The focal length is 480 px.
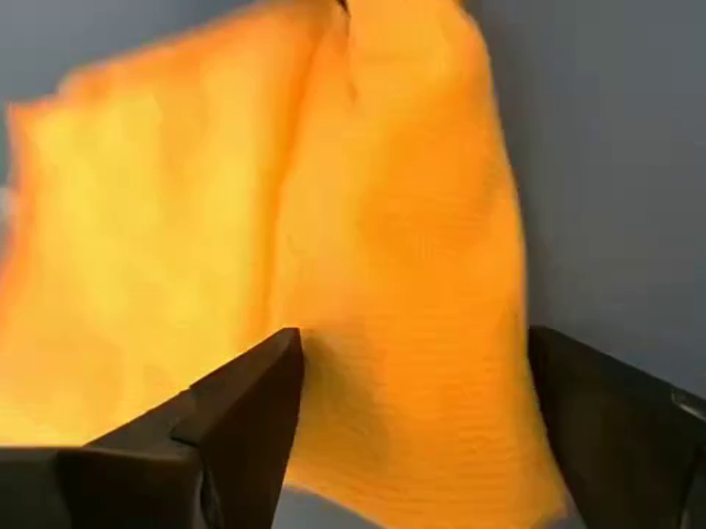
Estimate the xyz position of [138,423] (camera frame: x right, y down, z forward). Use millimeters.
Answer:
(-29, 22, 65)

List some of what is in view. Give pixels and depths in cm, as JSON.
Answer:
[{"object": "towel", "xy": [394, 265], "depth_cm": 11.2}]

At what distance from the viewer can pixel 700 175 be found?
0.107m

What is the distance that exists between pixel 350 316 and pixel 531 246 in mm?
51

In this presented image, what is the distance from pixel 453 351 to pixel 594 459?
0.037 metres

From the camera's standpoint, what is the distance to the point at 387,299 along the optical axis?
0.364 feet

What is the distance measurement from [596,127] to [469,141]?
0.036 meters

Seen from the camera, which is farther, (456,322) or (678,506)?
(456,322)

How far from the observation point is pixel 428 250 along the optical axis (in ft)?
0.368

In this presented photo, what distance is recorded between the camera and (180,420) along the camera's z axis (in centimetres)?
6.5

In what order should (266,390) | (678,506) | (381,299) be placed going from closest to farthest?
(678,506)
(266,390)
(381,299)

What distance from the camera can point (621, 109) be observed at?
119 mm

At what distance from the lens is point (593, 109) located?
0.401ft

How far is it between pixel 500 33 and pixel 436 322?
0.090 metres

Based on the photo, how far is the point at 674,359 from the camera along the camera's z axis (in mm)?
103

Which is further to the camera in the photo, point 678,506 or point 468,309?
point 468,309

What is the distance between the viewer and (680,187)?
0.109 meters

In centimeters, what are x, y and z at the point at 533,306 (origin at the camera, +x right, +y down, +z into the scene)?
(4.6, 1.1, 12.0)
